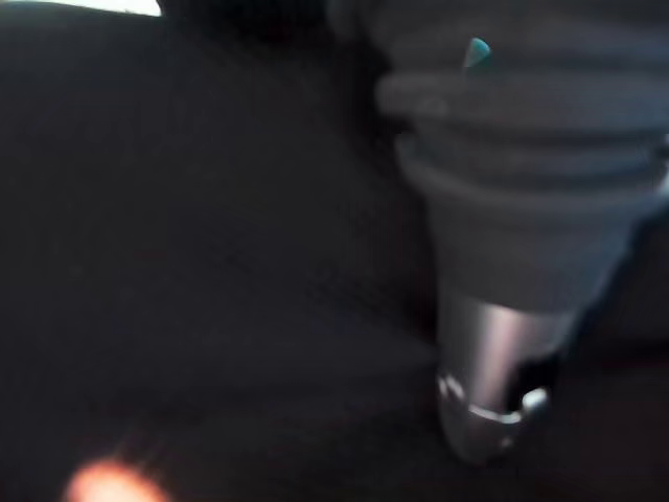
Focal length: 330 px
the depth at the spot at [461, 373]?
0.085 metres
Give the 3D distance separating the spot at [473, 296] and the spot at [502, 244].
0.015 metres
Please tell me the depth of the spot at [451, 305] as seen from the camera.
0.080 metres
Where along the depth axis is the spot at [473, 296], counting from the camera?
0.074 metres
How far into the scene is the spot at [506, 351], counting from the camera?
0.077 metres
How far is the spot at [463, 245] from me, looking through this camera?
0.068 metres
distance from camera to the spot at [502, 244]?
0.064 metres
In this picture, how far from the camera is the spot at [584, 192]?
0.054 metres
